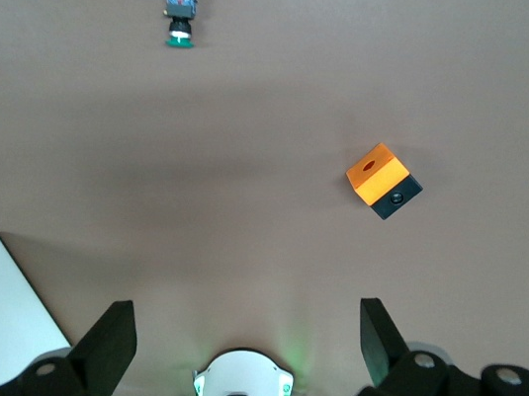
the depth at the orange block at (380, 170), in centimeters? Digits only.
52.2
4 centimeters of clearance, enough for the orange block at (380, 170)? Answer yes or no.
no
